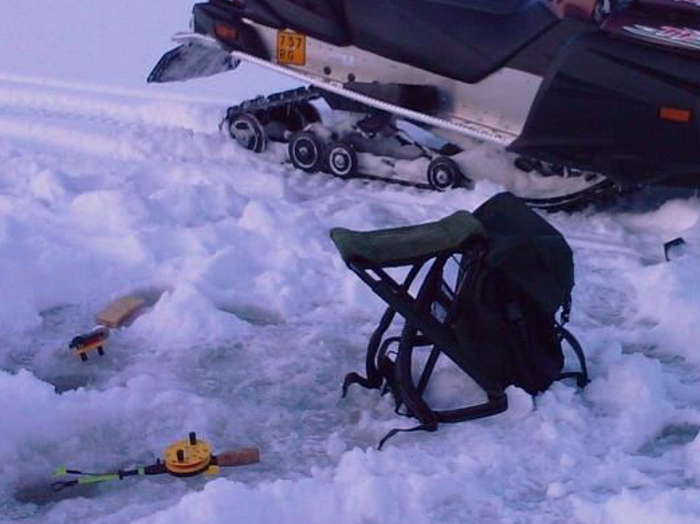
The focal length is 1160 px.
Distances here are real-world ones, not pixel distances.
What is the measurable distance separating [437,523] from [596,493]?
0.34 m

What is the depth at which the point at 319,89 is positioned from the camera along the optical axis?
4.85 m

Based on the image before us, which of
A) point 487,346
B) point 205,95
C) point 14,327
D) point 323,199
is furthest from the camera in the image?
point 205,95

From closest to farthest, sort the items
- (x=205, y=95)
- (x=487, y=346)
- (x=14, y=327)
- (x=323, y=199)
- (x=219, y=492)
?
1. (x=219, y=492)
2. (x=487, y=346)
3. (x=14, y=327)
4. (x=323, y=199)
5. (x=205, y=95)

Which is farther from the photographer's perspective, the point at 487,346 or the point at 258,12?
the point at 258,12

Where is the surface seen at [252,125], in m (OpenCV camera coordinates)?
(-0.41, -0.59, 5.03)

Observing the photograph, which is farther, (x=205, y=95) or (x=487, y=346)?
(x=205, y=95)

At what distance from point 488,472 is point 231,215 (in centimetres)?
190

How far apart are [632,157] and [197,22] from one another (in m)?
2.18

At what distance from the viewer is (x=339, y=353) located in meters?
3.07

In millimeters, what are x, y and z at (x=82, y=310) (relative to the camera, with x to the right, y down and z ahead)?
(-739, 132, 3357)

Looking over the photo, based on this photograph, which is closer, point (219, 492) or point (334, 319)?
point (219, 492)

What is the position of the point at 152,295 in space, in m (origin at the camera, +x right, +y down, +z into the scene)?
(-0.56, 0.09, 3.43)

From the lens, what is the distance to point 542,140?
13.1 ft

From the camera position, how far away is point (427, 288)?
2.71 metres

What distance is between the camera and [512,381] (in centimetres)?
274

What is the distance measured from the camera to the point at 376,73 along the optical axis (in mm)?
4618

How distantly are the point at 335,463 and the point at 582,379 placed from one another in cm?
67

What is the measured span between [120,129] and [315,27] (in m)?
1.12

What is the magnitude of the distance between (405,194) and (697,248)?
1205mm

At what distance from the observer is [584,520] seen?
88.8 inches

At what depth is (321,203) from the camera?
4.30 m

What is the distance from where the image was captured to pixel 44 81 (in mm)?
6386
